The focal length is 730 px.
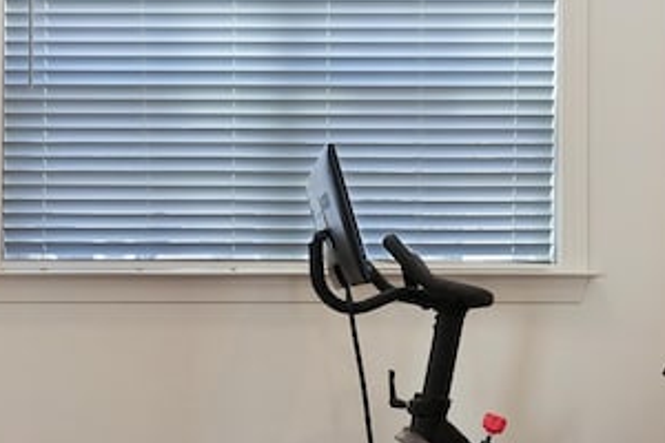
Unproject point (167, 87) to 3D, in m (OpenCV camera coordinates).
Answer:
(-0.52, -0.42, 2.32)

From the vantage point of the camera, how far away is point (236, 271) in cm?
225

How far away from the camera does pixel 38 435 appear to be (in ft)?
7.15

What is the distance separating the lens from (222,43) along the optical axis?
92.1 inches

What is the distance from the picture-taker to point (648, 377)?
2.32 meters

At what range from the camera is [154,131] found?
2.31m

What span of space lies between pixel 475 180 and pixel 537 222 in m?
0.24

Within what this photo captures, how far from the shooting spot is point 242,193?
2316 millimetres

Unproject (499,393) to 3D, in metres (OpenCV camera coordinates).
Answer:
(0.52, 0.54, 2.28)

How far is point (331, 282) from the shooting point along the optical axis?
219cm

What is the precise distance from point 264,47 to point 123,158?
0.57 meters

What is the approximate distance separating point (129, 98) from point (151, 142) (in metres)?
0.15

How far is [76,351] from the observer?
2215 mm

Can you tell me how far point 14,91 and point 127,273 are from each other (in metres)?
0.68

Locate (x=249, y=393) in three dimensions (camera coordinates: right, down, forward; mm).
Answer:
(-264, 541, 2237)

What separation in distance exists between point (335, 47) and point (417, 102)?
1.02ft

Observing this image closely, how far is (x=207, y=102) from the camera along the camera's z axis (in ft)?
7.63

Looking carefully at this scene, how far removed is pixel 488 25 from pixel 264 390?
1.34 m
